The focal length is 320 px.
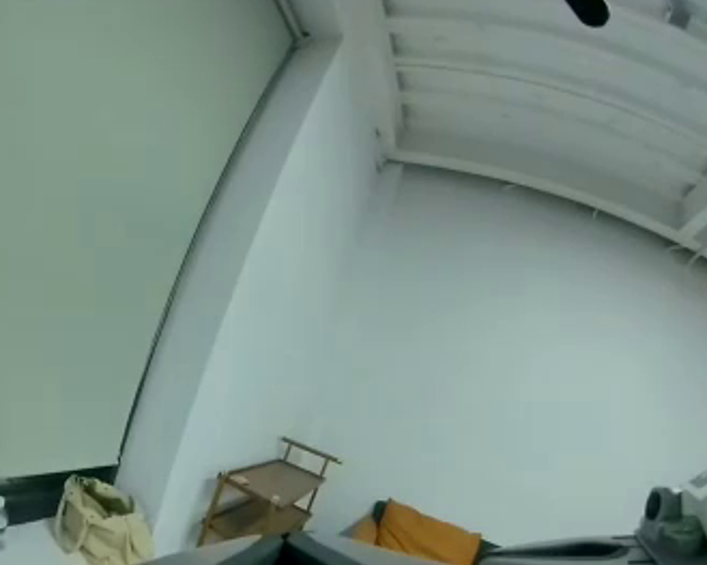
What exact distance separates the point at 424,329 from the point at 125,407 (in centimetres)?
164.9

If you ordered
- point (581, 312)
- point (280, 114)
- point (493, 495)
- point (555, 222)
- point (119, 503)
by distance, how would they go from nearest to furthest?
1. point (119, 503)
2. point (280, 114)
3. point (493, 495)
4. point (581, 312)
5. point (555, 222)

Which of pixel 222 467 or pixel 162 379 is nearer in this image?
pixel 162 379

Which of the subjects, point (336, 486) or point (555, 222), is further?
point (555, 222)

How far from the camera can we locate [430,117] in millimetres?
2299

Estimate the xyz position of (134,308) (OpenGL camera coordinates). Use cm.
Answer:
(-67.2, -4.8, -87.2)

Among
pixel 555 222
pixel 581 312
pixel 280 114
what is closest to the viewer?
pixel 280 114

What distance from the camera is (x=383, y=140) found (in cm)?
230.9

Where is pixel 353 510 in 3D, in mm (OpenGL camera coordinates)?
(51, -1307, -1598)

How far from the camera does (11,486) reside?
559 millimetres

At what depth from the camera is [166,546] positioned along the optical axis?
798 millimetres

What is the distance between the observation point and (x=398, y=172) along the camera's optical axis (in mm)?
2450

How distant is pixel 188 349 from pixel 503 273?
1.870 metres

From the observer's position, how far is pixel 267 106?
4.392 feet

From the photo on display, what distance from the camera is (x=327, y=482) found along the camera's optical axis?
5.516 ft

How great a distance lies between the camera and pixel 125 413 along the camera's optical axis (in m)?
0.855

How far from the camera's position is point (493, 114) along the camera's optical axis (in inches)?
83.03

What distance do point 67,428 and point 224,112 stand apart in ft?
3.933

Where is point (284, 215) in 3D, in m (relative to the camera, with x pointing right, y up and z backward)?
(-0.254, 0.260, -1.258)

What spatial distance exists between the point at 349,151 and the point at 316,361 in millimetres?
1208

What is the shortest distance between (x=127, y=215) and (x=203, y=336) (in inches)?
17.32

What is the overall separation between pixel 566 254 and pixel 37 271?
2580 mm

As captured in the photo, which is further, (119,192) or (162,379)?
(162,379)
